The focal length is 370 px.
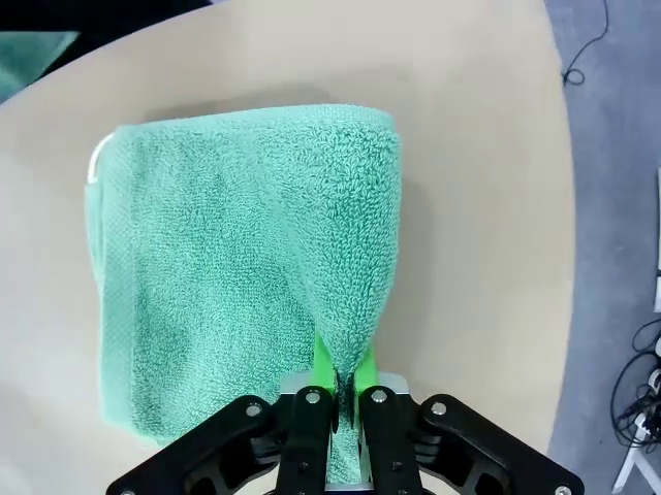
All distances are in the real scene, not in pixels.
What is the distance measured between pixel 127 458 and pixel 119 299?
6.64 inches

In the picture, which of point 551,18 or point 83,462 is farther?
point 551,18

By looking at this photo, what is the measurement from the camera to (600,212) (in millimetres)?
962

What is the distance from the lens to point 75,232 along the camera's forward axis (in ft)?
0.657

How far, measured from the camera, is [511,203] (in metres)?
0.165

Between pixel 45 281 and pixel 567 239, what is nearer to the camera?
pixel 567 239

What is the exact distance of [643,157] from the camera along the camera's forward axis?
89.4 cm

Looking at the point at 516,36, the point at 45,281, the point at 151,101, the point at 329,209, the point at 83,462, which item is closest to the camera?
the point at 329,209

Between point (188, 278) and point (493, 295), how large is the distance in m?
0.144

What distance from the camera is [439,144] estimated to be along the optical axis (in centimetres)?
16.5

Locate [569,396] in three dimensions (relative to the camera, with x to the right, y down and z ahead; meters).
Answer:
(0.844, 0.500, 1.078)

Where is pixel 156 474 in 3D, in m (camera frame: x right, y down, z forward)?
(-0.043, 0.054, 0.074)

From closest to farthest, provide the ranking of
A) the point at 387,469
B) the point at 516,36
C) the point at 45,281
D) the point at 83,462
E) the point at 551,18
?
the point at 387,469 < the point at 516,36 < the point at 45,281 < the point at 83,462 < the point at 551,18

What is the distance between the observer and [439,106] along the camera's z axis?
162mm

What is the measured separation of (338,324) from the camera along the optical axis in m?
0.129

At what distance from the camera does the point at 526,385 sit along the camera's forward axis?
180 millimetres

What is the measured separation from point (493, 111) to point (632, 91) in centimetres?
125.0

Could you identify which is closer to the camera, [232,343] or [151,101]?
[232,343]

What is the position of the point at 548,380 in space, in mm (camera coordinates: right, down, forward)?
(122, 70, 178)

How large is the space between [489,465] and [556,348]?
0.407ft

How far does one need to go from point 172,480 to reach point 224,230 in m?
0.098

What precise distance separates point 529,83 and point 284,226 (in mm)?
137

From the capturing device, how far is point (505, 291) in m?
0.173
